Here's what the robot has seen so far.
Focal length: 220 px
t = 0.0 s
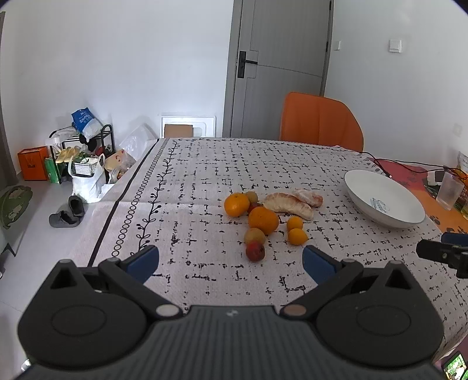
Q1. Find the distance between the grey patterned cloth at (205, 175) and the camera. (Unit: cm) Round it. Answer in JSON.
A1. {"result_cm": 43}

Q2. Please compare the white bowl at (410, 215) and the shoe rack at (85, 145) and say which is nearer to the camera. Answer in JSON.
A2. {"result": "white bowl"}

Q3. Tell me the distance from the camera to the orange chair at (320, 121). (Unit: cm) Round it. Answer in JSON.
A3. {"result_cm": 93}

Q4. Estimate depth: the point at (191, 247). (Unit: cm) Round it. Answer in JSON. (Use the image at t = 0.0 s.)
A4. {"result_cm": 27}

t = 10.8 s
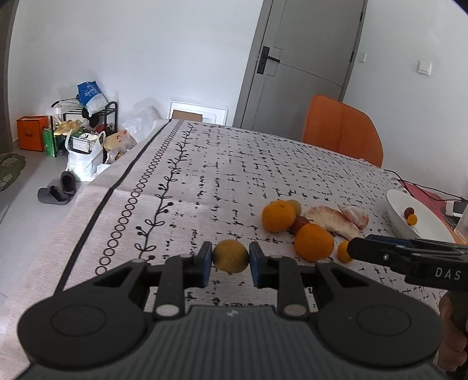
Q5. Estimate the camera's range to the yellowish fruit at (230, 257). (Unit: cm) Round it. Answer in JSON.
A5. {"result_cm": 13}

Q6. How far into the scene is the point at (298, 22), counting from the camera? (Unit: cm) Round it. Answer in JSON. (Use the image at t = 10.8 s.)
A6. {"result_cm": 125}

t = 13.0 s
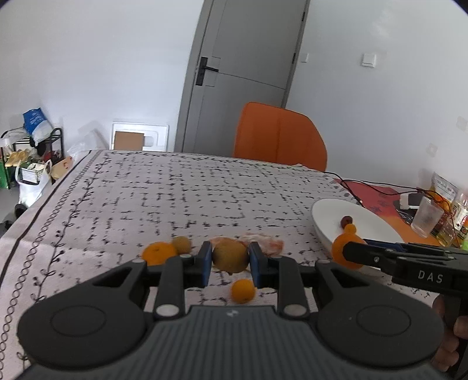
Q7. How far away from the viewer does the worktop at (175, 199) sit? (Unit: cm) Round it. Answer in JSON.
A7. {"result_cm": 35}

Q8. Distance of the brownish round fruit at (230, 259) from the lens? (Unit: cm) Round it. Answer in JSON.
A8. {"result_cm": 13}

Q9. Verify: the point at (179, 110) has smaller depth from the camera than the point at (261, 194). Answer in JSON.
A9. {"result": false}

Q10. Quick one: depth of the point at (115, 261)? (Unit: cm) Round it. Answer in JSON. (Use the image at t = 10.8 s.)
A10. {"result_cm": 16}

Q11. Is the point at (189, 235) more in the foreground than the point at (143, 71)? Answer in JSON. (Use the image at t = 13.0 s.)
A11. {"result": true}

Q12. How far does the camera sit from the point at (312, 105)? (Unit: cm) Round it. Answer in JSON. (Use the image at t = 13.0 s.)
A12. {"result_cm": 142}

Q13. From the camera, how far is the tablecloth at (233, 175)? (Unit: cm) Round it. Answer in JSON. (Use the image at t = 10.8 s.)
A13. {"result_cm": 32}

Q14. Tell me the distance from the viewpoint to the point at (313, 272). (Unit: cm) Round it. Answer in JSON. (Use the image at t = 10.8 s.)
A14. {"result_cm": 9}

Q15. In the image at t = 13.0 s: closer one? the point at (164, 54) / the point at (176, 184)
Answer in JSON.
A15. {"result": "point at (176, 184)"}

